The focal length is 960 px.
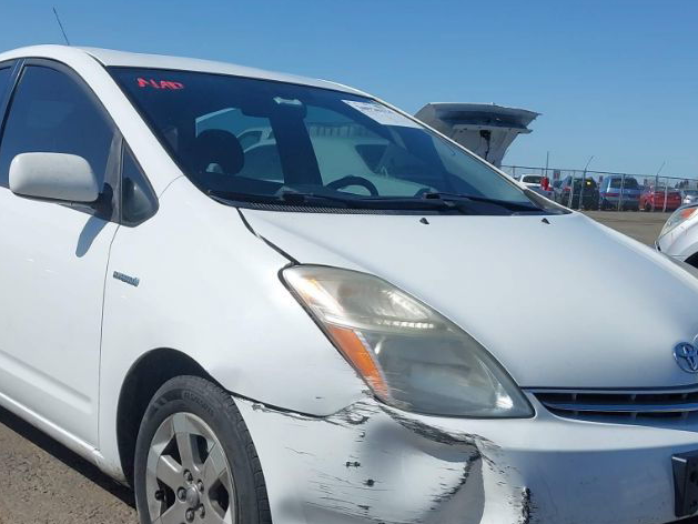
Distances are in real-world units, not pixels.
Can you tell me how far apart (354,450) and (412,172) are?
5.40 ft

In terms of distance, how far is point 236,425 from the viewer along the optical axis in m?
2.42

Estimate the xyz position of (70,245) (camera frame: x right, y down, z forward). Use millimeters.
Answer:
(-929, -55, 3163)

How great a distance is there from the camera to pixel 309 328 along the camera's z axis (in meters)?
2.35

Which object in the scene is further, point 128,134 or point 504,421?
point 128,134

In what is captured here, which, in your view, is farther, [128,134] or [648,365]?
[128,134]

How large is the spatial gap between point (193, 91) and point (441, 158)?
103 centimetres

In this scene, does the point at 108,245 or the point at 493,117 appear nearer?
the point at 108,245

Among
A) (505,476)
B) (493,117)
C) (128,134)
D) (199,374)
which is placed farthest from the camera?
(493,117)

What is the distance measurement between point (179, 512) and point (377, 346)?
817mm

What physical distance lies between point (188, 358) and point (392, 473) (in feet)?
2.34

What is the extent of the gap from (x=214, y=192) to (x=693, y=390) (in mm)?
1453

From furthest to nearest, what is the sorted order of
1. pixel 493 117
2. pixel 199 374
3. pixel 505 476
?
pixel 493 117
pixel 199 374
pixel 505 476

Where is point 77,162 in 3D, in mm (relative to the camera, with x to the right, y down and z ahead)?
(-873, -319, 3060)

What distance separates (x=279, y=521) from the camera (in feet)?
7.68

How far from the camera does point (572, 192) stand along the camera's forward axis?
37853mm

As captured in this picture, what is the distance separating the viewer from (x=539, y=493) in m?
2.18

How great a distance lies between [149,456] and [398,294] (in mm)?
918

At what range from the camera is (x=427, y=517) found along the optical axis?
7.23 ft

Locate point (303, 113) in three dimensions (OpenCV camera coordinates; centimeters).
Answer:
(-18, -57, 379)

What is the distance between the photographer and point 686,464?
2388 millimetres

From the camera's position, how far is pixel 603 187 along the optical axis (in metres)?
39.3

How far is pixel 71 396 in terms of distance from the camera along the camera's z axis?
3133 mm
